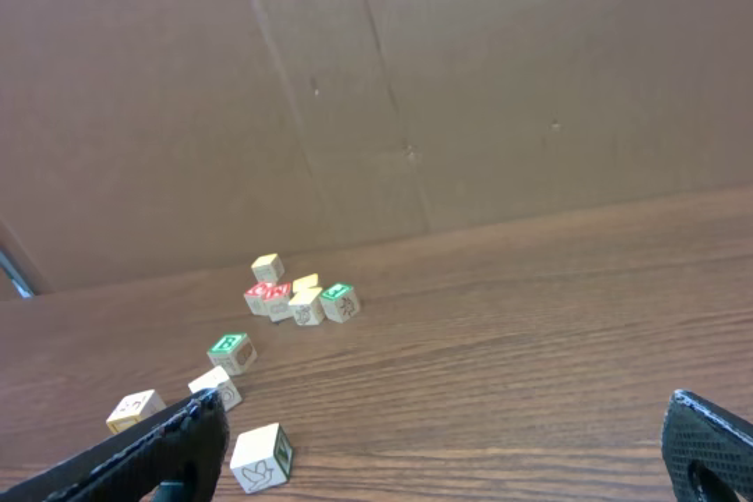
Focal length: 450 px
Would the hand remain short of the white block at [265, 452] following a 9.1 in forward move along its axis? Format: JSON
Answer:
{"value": false}
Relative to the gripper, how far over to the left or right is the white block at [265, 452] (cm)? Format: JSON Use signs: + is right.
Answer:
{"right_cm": -12.2}
